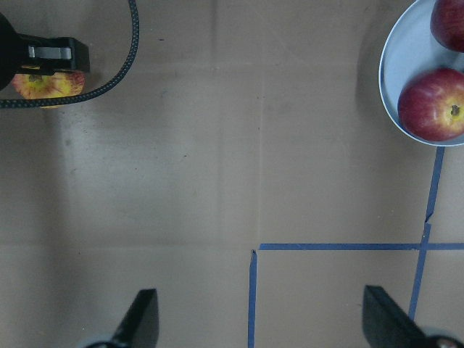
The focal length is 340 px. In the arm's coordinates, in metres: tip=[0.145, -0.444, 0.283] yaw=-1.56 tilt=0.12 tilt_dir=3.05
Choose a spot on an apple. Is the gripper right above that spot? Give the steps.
Apple: pixel (431, 101)
Where the gripper would land: (245, 173)
Offset right in the image: about 0.192 m
Offset up in the image: about 0.088 m
Image right, in the arm's axes = (cos(yaw), sin(yaw)) = (cos(-1.56), sin(-1.56)) = (0.011, -1.000)
Image up, in the arm's axes = (-sin(yaw), cos(yaw)) = (1.000, 0.011)
Move = offset right * image right + offset up * image up = 0.192 * (0.011, -1.000) + 0.088 * (1.000, 0.011) = (0.090, -0.191) m
New position = tip + move = (0.145, -0.444) + (0.090, -0.191) = (0.235, -0.635) m
Length of the move = sqrt(0.090^2 + (-0.191)^2) = 0.211 m
Lined up (within 0.02 m)? 0.211 >= 0.02, so no
